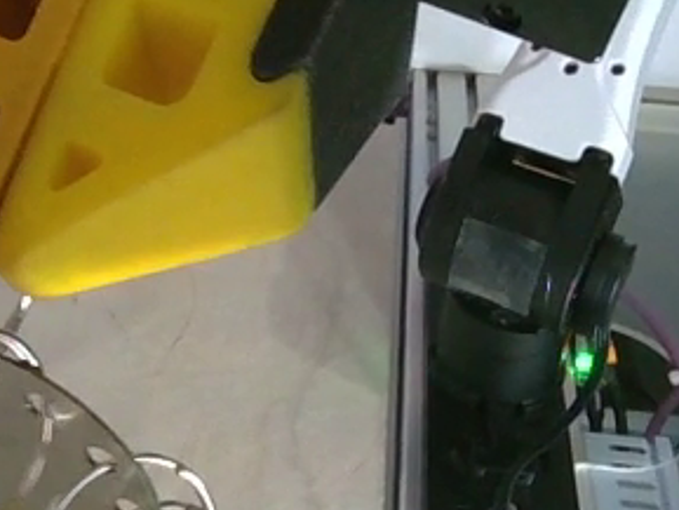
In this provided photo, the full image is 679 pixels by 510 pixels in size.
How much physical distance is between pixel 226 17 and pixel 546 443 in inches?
15.68

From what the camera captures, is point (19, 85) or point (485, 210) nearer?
point (19, 85)

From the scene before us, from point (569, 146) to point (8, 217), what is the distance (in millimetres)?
327

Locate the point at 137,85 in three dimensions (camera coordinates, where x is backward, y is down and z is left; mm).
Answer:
(-98, -18, 22)

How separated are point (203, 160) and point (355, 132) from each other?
2.9 cm

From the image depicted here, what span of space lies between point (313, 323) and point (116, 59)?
43.5cm

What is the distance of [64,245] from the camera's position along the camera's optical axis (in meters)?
0.10

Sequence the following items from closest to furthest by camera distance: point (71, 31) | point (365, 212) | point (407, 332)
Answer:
point (71, 31), point (407, 332), point (365, 212)

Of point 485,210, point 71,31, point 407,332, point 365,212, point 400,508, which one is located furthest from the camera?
point 365,212

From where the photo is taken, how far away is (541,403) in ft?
1.52

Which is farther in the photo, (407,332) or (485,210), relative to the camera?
(407,332)

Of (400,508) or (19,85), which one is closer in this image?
(19,85)

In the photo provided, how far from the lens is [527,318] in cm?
39.9

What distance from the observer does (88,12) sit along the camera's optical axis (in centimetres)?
9.3

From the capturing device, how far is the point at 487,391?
45.7 centimetres

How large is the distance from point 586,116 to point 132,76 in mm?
320

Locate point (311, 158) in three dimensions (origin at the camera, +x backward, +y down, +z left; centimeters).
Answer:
(-10.4, -1.1, 0.3)

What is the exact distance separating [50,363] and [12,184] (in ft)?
1.37

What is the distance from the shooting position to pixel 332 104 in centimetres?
10.3

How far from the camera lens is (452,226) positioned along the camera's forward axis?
1.291 feet

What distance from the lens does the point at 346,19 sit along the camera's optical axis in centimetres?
9.4

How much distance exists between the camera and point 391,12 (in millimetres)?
108

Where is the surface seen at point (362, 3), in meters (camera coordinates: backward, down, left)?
(-0.097, -0.026, -0.002)
